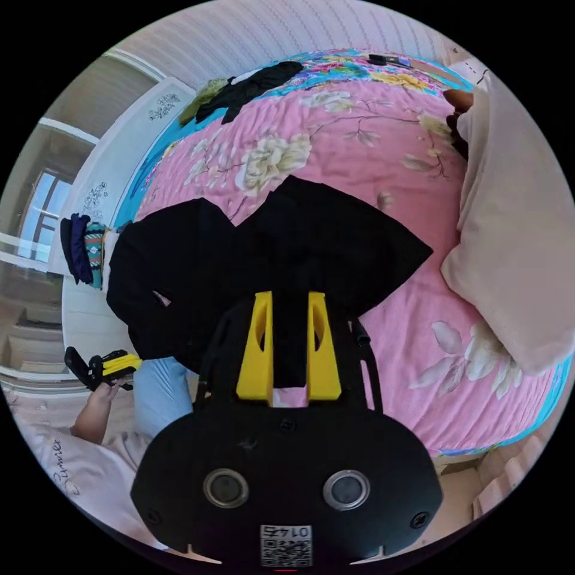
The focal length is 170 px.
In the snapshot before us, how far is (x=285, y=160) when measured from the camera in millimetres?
289

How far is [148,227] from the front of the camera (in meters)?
0.435

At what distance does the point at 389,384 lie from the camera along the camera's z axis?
6.99 inches

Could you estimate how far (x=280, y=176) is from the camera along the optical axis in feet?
0.942

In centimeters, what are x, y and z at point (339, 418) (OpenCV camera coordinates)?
(1.7, 4.1, 4.5)

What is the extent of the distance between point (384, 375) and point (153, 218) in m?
0.744

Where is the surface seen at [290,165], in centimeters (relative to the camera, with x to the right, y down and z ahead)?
(0.5, -25.5, 28.2)

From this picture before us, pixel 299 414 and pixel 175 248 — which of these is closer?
pixel 299 414

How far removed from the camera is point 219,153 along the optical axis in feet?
1.299

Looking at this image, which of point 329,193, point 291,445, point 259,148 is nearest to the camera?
point 291,445

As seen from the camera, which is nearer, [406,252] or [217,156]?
[406,252]

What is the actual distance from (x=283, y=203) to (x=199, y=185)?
0.330 meters

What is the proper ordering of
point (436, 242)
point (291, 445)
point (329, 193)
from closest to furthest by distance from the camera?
1. point (291, 445)
2. point (436, 242)
3. point (329, 193)

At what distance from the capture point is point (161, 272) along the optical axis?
0.373 m

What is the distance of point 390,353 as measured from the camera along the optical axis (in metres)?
0.183

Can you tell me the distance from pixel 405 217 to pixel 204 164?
582 mm

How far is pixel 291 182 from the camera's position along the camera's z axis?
0.881 ft

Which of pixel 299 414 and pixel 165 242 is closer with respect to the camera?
pixel 299 414

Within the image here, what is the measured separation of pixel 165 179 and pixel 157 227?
348 millimetres

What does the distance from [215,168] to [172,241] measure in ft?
0.811

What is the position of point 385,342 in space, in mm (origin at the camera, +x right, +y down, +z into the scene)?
(122, 61, 187)

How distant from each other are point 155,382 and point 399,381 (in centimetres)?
68.7

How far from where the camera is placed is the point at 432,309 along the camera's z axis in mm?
170
